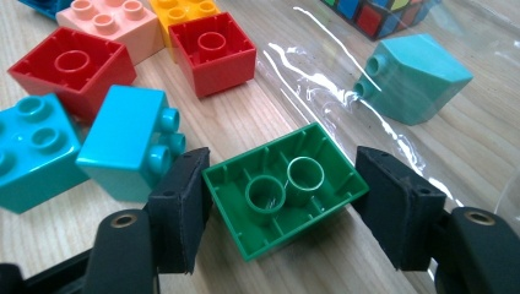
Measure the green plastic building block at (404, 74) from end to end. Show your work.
Real size: about 4.1 cm
Edges: (376, 49), (441, 107)
Apparent size = sqrt((441 - 376)^2 + (107 - 49)^2) = 87 px
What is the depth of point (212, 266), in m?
0.095
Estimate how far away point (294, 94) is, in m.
0.140
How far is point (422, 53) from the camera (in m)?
0.118
